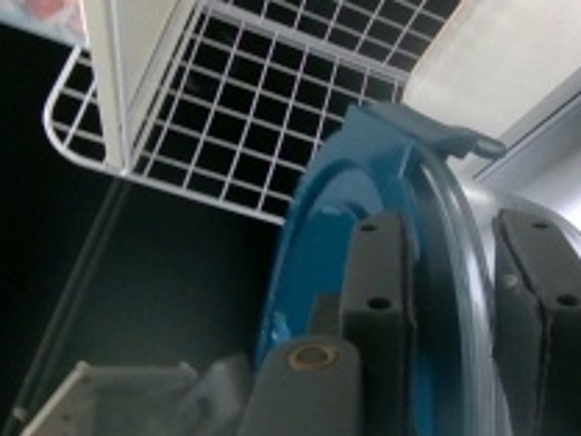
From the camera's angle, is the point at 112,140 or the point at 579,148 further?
the point at 112,140

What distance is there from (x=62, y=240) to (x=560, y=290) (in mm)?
1440

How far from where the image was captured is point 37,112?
1506 mm

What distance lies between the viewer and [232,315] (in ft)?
4.65

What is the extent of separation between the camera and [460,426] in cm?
8.5

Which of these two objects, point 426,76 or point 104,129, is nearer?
point 104,129

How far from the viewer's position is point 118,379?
331mm

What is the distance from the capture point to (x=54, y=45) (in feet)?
5.12

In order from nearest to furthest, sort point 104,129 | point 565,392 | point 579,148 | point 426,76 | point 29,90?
point 565,392, point 579,148, point 104,129, point 426,76, point 29,90

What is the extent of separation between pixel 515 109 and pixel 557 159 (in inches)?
1.51

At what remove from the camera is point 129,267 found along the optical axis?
4.663 feet

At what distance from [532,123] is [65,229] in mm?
1321

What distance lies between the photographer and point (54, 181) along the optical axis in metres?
1.46

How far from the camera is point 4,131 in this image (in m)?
1.47

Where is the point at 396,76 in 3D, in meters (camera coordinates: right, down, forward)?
(0.092, -0.123, 0.516)

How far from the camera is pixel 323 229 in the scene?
8.91 inches

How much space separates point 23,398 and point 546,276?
1.36 meters

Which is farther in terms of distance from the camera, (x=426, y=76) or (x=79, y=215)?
(x=79, y=215)

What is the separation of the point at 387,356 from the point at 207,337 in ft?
4.42

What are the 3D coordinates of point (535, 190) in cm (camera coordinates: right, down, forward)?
(10.1, -1.2, 23.6)

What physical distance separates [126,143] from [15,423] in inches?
41.90

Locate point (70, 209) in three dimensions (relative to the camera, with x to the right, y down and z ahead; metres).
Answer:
(-0.475, -0.018, 1.448)

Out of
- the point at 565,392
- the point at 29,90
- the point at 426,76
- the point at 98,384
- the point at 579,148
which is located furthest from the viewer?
the point at 29,90
